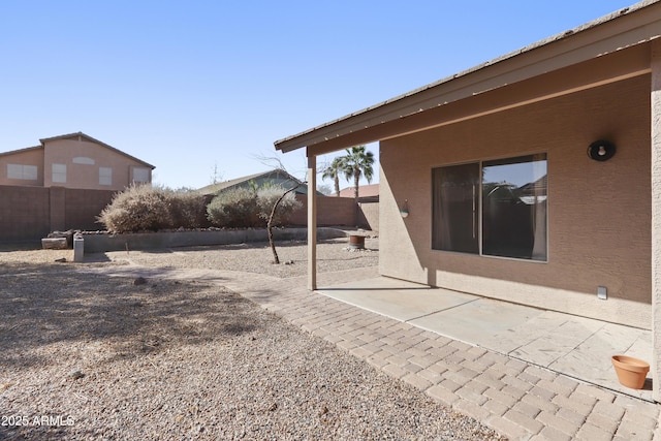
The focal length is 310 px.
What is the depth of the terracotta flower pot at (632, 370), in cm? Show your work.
Edges: (612, 365), (649, 365)
Physical size ≈ 29.5 cm
Size in pixels = 649 - 612 = 37 px
Distance = focal length * physical size / size in pixels = 310 * 29.5 / 37 = 247.2 cm
